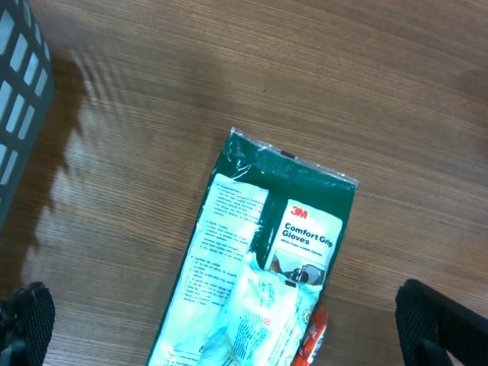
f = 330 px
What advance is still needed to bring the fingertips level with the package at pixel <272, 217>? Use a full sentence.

The along-axis distance from the fingertips to the package at pixel <272, 217> works out to 185mm.

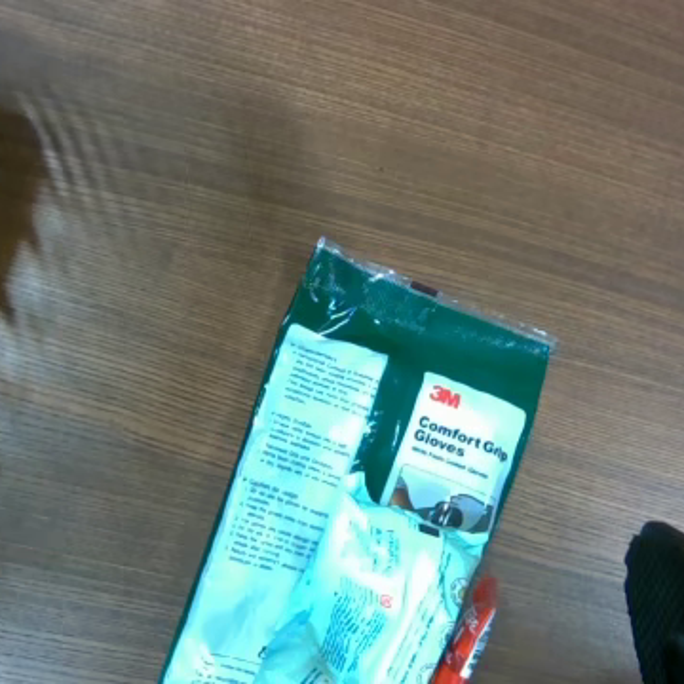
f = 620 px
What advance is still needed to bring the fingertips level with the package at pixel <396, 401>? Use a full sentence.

The along-axis distance from the fingertips to the package at pixel <396, 401> works out to 186mm.

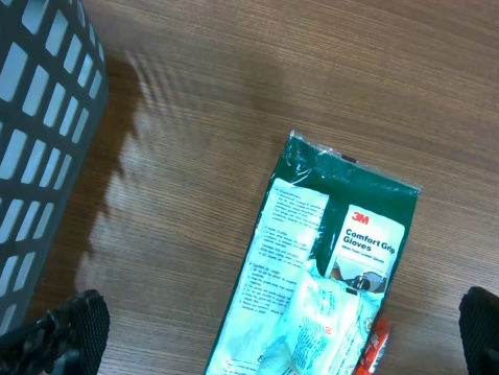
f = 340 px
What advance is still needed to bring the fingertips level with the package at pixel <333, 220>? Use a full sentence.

The along-axis distance from the fingertips to the package at pixel <333, 220> works out to 186mm.

